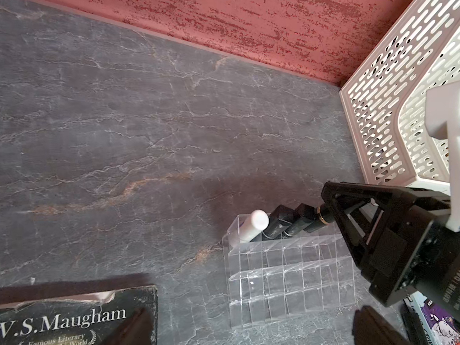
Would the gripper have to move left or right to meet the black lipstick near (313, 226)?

Right

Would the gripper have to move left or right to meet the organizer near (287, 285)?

Right

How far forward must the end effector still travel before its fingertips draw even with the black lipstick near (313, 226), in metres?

0.142 metres

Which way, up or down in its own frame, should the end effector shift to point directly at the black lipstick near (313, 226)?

Down

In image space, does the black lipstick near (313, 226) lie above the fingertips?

Yes

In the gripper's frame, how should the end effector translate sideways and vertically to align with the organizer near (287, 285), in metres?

Right: 0.044 metres, then down: 0.154 metres

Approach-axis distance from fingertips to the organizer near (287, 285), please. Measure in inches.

6.0 inches

